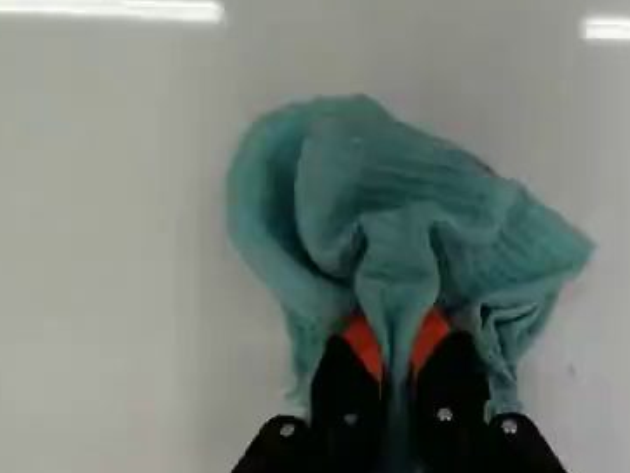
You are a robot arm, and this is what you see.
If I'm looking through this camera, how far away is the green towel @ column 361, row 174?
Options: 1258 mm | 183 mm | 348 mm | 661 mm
183 mm
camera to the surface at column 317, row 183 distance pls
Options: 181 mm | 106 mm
181 mm
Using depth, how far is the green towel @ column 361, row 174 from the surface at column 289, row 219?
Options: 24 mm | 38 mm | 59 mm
38 mm
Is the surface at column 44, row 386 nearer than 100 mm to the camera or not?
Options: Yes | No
No
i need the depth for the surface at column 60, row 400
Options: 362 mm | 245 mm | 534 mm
245 mm
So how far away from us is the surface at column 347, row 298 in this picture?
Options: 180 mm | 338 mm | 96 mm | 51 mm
180 mm
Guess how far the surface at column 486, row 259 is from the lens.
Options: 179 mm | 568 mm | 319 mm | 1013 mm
179 mm
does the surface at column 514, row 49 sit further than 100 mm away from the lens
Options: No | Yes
Yes
